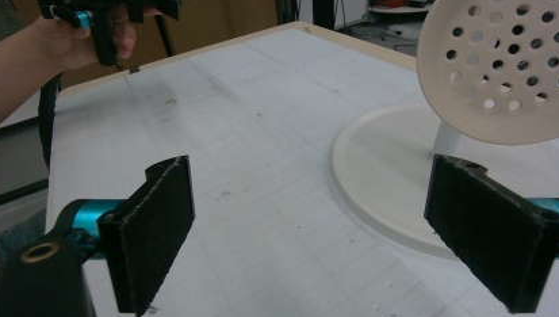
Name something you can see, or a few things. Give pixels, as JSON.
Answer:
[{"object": "bowl", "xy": [497, 64]}]

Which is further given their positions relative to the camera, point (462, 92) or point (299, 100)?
point (299, 100)

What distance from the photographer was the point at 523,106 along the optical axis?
17.1 centimetres

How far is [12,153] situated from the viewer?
1543mm

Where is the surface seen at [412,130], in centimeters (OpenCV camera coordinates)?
(14.1, -3.0, 31.4)

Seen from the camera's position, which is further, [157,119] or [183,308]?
[157,119]

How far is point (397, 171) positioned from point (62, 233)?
0.845 ft

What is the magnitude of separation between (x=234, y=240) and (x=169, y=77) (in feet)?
1.300

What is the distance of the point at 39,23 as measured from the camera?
0.360m

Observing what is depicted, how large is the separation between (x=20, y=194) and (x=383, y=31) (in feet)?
8.579

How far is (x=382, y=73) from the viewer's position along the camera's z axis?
17.94 inches

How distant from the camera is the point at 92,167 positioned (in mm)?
347

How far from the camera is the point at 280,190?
0.284 m

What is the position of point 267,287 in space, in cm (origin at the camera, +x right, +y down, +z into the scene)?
(-0.9, 9.2, 20.9)

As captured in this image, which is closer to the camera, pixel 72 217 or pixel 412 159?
pixel 72 217

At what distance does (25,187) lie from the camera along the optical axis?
1.309 m

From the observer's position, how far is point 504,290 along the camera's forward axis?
70 mm

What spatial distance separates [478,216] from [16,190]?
1.721 meters
